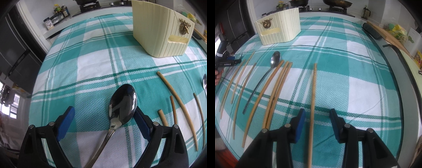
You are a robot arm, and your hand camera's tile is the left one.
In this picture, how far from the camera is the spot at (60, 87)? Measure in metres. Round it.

Maybe 0.16 metres.

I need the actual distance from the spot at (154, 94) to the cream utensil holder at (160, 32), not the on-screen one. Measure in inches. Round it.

Approximately 5 inches.

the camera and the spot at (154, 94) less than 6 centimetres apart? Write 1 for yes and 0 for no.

0

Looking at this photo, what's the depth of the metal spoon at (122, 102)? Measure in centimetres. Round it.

10 centimetres or so.

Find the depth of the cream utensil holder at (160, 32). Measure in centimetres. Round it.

That's 9 centimetres.

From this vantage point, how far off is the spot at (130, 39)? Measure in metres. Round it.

Depth: 0.19 metres.

